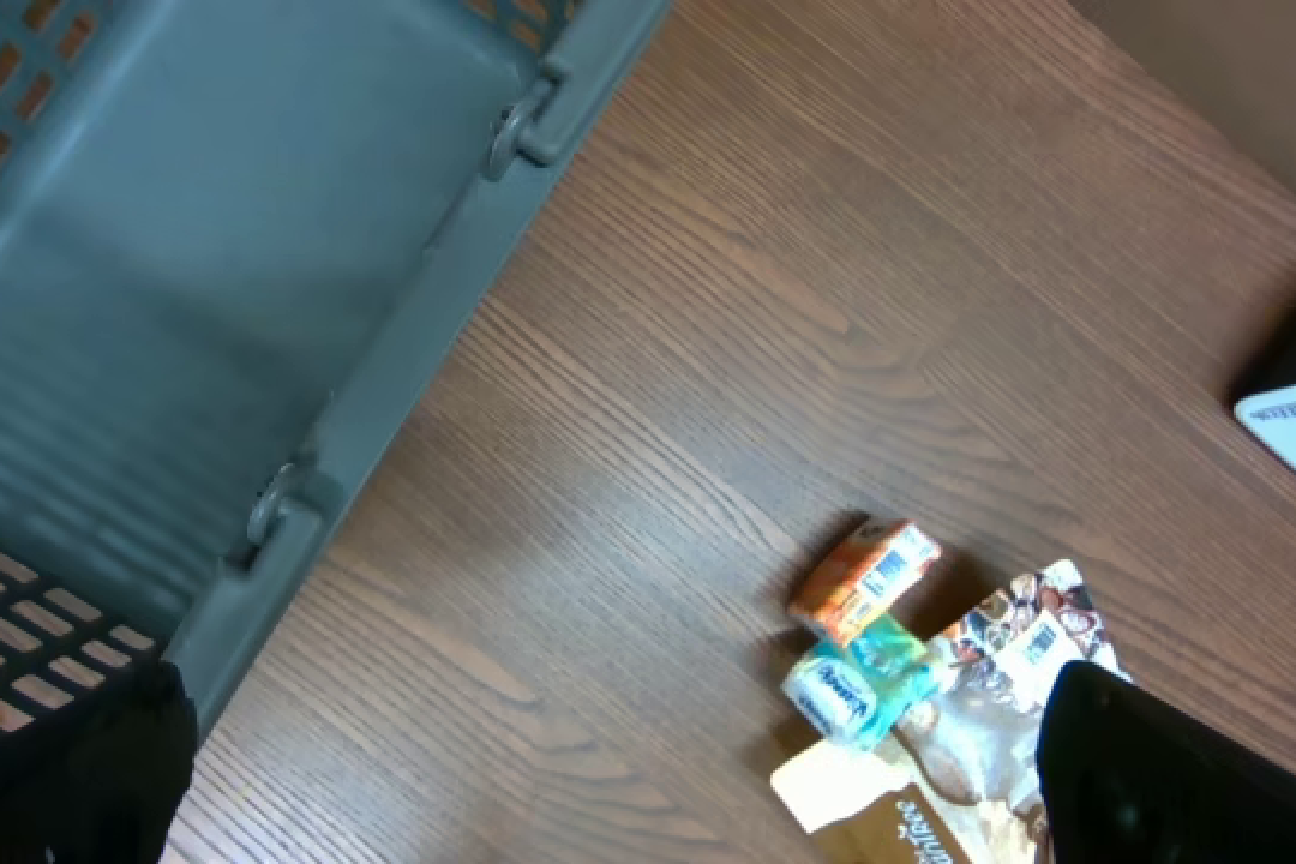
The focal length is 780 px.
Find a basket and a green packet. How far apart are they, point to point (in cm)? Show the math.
Basket: at (171, 212), depth ≈ 40.9 cm
Green packet: at (853, 685), depth ≈ 41.9 cm
Gap in the image plane ≈ 44.2 cm
Depth gap = 41.9 - 40.9 = 1.0 cm
Distance = √(gap in the image plane² + depth gap²) = √(44.2² + 1.0²) = 44.2 cm
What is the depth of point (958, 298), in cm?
47.2
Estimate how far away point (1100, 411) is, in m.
0.476
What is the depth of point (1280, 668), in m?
0.478
